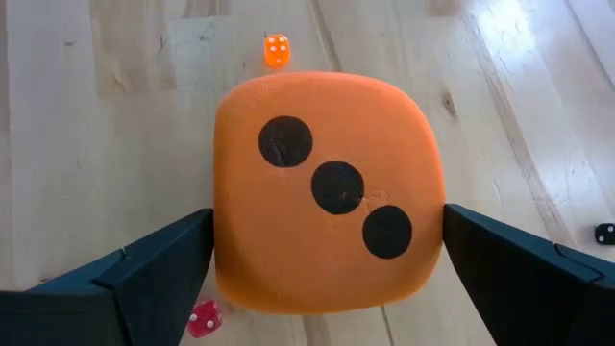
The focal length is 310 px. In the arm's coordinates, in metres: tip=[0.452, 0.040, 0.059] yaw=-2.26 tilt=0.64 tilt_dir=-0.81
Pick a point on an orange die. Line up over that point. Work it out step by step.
Orange die: pixel (327, 192)
Spot straight below the gripper: (336, 223)
Gap right in the picture ≈ -0.005 m
Gap up in the picture ≈ 0.009 m
Picture right, in the arm's axes = (cos(yaw), sin(yaw)) = (cos(-2.26), sin(-2.26)) = (-0.636, -0.772)
Picture up, in the arm's axes = (-sin(yaw), cos(yaw)) = (0.772, -0.636)
Move = gap right · picture right + gap up · picture up = -0.005 · (-0.636, -0.772) + 0.009 · (0.772, -0.636) = (0.010, -0.002) m
New position = tip + move = (0.452, 0.040) + (0.010, -0.002) = (0.462, 0.038) m
Distance to move = √(0.010² + (-0.002)²) = 0.010 m
Lined up before the move (within 0.02 m)? 0.010 < 0.02, so yes
